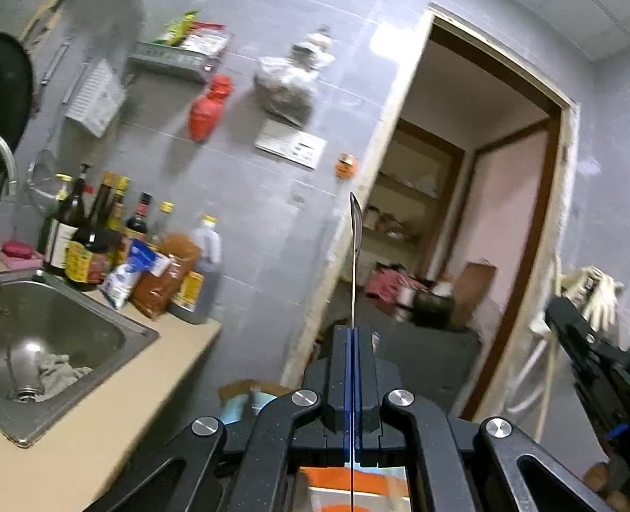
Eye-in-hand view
how far away is the steel sink at pixel (137, 329) from the camera in this shot
roughly 54.4 centimetres
What is the depth value of the point at (580, 350)?
roughly 13.5 centimetres
I want to know how far the point at (325, 503) is from the camera.
roughly 17.0 centimetres
Is the point at (343, 386) less than 20 centimetres out from the lens? Return a boolean.
true
How far is the point at (403, 129) from where the picture was taken?
roughly 210.2 centimetres
Which is the more distant of the point at (550, 122) and the point at (490, 213)?
the point at (490, 213)
